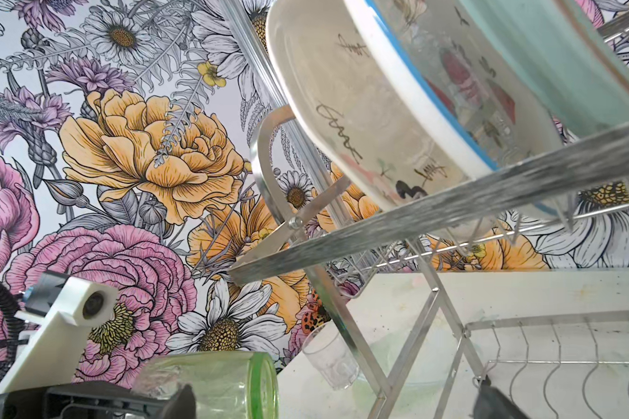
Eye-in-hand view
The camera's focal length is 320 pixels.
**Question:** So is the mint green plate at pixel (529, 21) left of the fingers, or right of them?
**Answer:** Right, as far as I can tell.

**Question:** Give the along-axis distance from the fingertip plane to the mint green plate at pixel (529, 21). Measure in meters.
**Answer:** About 0.05 meters, forward only.

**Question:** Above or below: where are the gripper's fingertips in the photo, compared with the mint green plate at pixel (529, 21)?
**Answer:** In the photo, the gripper's fingertips are below the mint green plate at pixel (529, 21).

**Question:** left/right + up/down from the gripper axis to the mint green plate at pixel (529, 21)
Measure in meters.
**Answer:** Move 0.06 meters right and 0.10 meters up.

